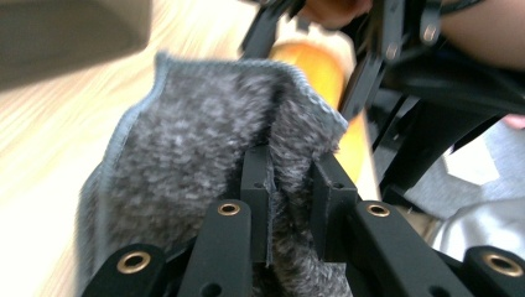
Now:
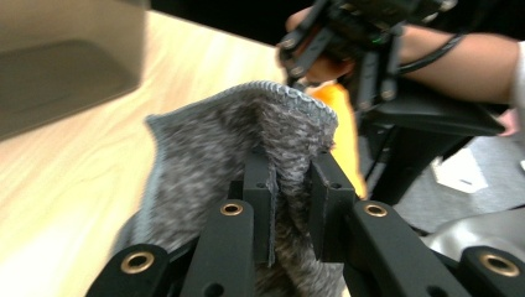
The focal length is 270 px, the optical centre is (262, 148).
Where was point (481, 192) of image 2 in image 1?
[490, 184]
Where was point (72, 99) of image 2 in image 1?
[74, 53]
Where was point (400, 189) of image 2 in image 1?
[415, 172]
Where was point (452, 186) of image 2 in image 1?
[462, 177]
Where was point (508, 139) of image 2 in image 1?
[522, 132]
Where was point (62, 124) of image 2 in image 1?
[63, 80]
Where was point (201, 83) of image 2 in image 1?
[211, 47]
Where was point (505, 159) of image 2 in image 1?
[519, 151]
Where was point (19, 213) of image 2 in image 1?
[15, 167]
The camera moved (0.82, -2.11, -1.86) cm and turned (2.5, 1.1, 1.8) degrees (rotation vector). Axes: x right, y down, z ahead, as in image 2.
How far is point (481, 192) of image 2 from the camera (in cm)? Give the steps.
Match in image 1: (490, 184)
Lens distortion: small
Corrected for the turn = (490, 184) rotated by (-2.5, -1.1, -1.8) degrees = (484, 188)
Parallax in y = 188 − 192 = -4 px, too small to triangulate
Depth by eye ≈ 142.0 cm
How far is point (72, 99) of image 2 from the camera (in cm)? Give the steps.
Match in image 1: (74, 53)
Lens distortion: small
Corrected for the turn = (74, 53) rotated by (-2.5, -1.1, -1.8) degrees = (66, 71)
Parallax in y = 71 − 99 = -28 px
Pixels from centre = 71 − 148 = -77 px
Depth = (focal length × move down − pixels from centre × move ahead) ÷ parallax = (270 × (-2.11) − (-77) × (-1.86)) ÷ (-28) = (-569.7 − 143.22) ÷ (-28) = -712.92 ÷ (-28) = 25.5 cm
